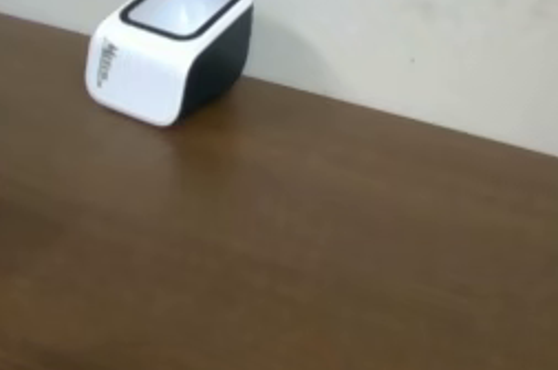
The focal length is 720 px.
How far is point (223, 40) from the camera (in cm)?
56.2
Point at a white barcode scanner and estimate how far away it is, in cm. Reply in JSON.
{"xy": [166, 58], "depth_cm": 52.6}
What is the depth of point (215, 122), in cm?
57.2
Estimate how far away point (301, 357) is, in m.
0.357
